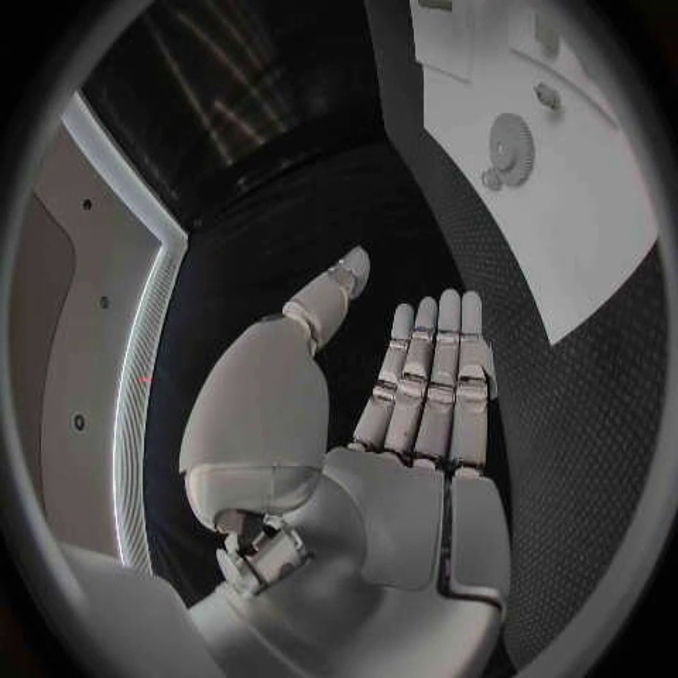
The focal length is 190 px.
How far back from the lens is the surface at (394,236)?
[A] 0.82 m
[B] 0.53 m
A
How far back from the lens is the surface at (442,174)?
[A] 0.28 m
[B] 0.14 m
A
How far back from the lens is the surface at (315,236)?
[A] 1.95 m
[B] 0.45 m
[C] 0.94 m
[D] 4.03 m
C
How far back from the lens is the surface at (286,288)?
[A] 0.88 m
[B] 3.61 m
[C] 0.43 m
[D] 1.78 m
A
